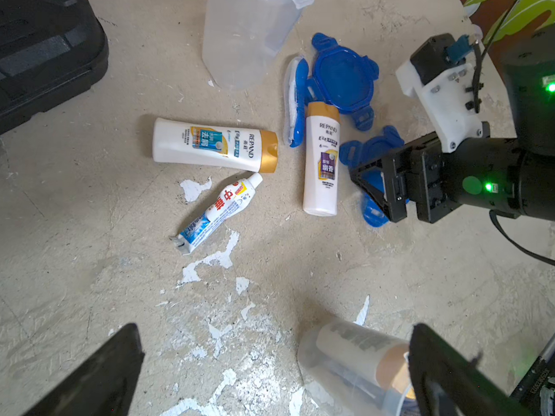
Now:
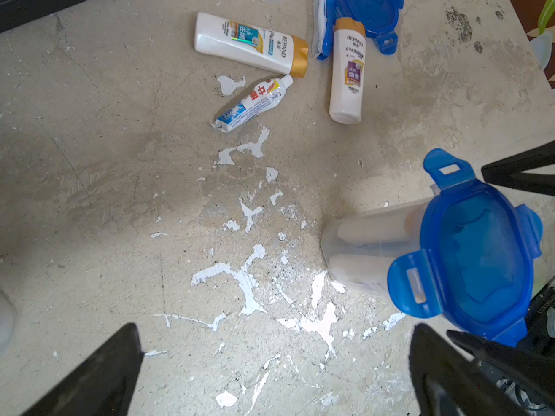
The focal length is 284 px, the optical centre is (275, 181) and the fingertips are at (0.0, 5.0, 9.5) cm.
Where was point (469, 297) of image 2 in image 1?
out of view
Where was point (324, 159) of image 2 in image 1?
[300, 257]
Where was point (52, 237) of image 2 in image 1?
out of view
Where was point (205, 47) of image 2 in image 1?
[164, 157]
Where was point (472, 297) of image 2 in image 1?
out of view
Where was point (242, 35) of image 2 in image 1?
[204, 142]
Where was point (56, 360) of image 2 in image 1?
out of view
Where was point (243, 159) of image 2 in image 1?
[211, 272]
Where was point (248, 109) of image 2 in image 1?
[213, 221]
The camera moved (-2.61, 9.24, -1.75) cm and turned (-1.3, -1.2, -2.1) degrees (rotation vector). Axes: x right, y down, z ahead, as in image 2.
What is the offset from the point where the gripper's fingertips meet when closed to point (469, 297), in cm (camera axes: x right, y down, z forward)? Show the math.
Match in image 1: out of view, so can't triangulate
Depth by eye ~ 15.9 cm
Right of the camera ~ 10.9 cm
Down from the camera ~ 6.1 cm
Offset = (right, down, depth) - fingertips = (10.9, 6.1, 15.9) - (0.0, 5.0, 9.5) = (10.9, 1.1, 6.4) cm
Would closing now pinch that exact spot? no
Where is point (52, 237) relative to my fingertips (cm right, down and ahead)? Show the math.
Match in image 1: out of view, so can't triangulate
Depth by eye ~ 22.3 cm
Right of the camera ~ -17.5 cm
Down from the camera ~ 4.2 cm
Offset = (right, down, depth) - fingertips = (-17.5, 4.2, 22.3) - (0.0, 5.0, 9.5) = (-17.5, -0.8, 12.8) cm
Would closing now pinch that exact spot? no
